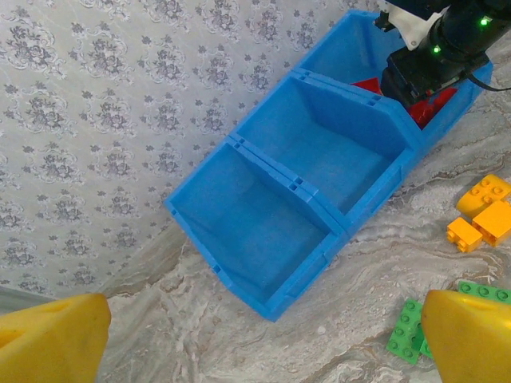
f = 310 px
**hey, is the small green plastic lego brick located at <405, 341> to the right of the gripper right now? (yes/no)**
Yes

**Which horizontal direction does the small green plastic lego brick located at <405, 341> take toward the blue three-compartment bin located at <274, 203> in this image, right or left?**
Left

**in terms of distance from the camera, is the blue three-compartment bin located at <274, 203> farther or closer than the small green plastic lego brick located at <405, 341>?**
Farther

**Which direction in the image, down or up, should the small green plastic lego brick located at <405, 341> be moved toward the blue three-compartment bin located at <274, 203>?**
Up

